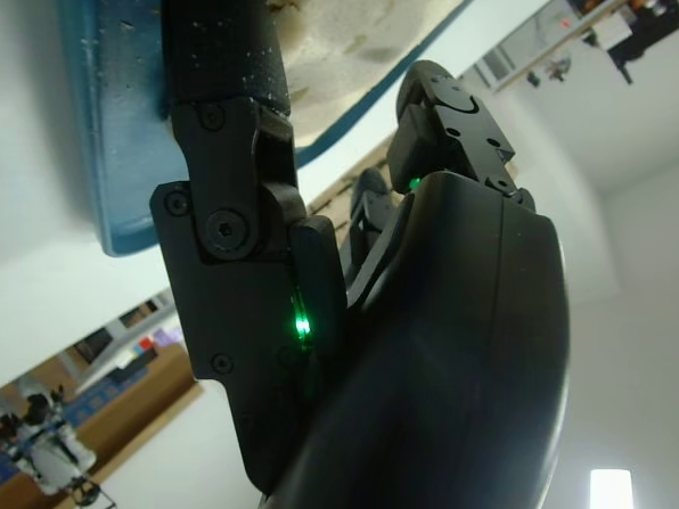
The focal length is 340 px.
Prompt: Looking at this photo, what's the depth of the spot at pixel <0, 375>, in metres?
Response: 0.29 m

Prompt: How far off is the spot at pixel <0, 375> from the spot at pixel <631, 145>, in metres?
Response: 4.60 m

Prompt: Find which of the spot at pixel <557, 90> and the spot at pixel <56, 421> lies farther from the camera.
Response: The spot at pixel <557, 90>

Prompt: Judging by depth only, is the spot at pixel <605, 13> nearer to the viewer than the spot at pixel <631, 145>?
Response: Yes

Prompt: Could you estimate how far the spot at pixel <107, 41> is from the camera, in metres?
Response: 0.07 m

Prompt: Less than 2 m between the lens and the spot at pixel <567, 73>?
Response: No

